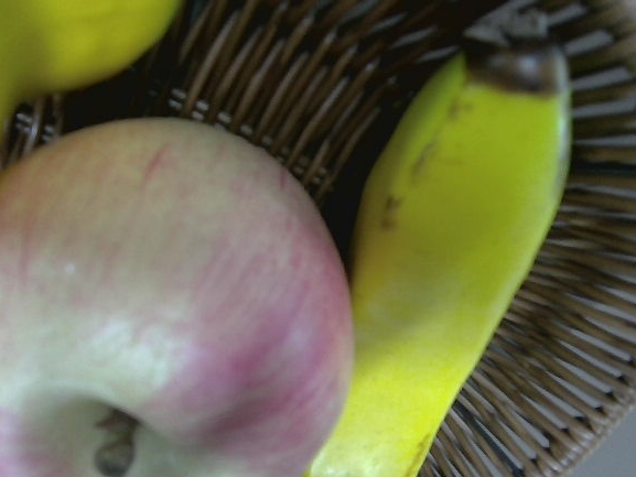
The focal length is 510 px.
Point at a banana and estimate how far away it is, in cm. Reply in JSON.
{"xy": [464, 186], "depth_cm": 9.3}
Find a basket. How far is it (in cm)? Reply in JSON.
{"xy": [312, 79], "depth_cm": 12.4}
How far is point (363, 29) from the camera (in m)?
0.114
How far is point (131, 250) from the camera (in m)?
0.076
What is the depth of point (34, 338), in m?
0.074
